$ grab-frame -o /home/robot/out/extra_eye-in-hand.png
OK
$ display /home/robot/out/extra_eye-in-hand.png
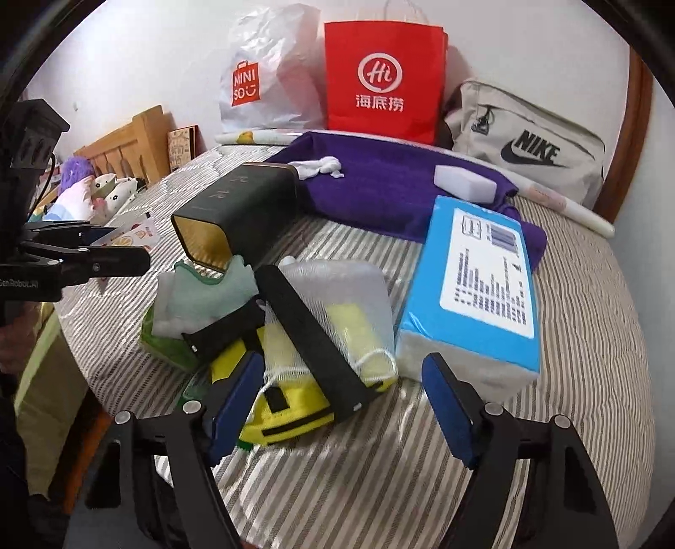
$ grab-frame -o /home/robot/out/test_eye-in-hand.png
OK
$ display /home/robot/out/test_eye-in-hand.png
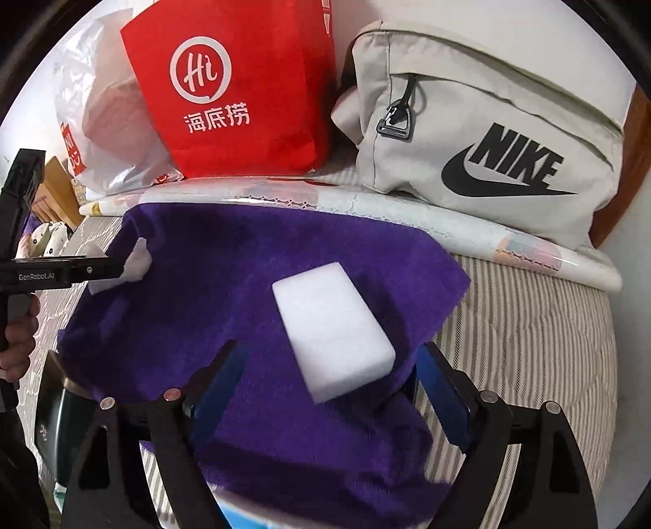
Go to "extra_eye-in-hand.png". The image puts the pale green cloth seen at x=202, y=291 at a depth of 17.0 centimetres.
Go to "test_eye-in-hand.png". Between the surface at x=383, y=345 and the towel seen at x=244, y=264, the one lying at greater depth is the towel seen at x=244, y=264.
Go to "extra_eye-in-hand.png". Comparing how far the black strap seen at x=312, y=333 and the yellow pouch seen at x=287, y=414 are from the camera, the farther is the black strap.
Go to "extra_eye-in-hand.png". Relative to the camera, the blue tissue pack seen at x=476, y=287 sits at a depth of 14.3 centimetres.
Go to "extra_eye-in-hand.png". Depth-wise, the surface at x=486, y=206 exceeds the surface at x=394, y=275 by 5.3 centimetres.
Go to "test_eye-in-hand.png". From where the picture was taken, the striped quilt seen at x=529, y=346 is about 16.2 centimetres away.
